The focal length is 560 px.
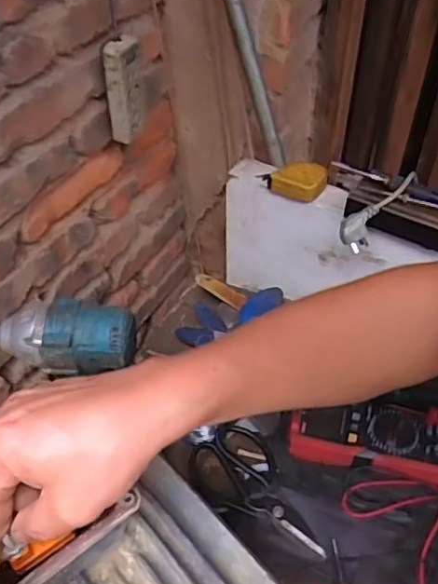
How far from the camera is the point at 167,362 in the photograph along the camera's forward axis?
0.318m

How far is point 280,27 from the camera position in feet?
2.827

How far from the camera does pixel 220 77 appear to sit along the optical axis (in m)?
0.942

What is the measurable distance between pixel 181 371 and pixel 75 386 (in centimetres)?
6.0

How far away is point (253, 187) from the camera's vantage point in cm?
87.3

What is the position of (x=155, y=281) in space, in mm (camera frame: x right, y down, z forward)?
(-129, -19, 1140)

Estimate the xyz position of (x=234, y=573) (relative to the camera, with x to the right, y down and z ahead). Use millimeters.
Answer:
(11, 203, 393)

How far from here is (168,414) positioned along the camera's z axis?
301mm

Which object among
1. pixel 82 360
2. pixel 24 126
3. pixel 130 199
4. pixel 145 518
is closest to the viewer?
pixel 145 518

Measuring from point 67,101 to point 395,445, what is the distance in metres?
0.602

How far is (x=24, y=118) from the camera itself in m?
0.709

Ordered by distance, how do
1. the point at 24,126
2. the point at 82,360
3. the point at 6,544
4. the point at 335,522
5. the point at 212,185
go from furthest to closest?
the point at 212,185
the point at 24,126
the point at 335,522
the point at 82,360
the point at 6,544

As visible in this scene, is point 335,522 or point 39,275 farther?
point 39,275

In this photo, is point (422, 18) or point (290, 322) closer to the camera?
point (290, 322)

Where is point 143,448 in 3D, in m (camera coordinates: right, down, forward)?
(-0.041, 0.084, 0.296)

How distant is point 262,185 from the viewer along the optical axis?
34.19 inches

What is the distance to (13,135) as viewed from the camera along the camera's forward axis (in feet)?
2.312

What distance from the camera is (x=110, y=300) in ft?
3.339

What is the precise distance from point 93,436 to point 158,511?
0.148 metres

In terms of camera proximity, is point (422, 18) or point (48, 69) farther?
point (422, 18)

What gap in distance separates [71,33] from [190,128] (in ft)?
1.023

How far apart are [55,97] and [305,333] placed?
562mm

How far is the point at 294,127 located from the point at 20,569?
3.130 feet
